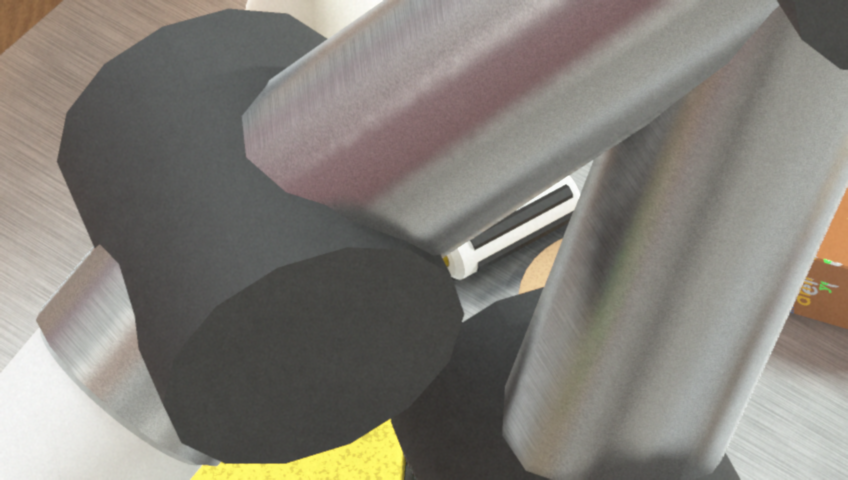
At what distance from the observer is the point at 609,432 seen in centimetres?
124.5

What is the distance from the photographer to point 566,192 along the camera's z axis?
1.619m

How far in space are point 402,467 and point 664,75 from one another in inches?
16.64

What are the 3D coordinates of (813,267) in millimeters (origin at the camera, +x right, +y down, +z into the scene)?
(171, 12, 1576)

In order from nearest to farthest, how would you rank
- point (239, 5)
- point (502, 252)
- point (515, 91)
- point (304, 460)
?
1. point (515, 91)
2. point (304, 460)
3. point (502, 252)
4. point (239, 5)

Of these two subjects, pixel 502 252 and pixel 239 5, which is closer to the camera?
pixel 502 252

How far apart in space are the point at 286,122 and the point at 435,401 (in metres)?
0.172

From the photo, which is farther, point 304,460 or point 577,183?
point 577,183

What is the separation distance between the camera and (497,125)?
114.7 centimetres

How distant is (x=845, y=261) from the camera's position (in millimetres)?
1569

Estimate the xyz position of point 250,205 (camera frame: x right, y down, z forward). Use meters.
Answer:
(-0.057, -0.011, 1.177)

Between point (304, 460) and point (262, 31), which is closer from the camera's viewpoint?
point (262, 31)

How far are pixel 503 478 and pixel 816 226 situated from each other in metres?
0.163

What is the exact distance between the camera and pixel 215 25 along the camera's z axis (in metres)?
1.230

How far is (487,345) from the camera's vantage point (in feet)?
4.295

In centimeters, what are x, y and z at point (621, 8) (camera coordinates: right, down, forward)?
(6.2, -7.2, 111.7)

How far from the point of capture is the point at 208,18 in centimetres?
123.3

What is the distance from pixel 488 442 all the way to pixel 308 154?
6.47 inches

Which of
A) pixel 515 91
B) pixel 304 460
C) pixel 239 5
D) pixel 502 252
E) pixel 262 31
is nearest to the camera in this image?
pixel 515 91

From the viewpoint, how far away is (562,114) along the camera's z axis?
1.142 meters

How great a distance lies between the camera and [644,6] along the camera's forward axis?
43.84 inches

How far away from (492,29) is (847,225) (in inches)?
18.86

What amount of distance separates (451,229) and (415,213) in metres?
0.016
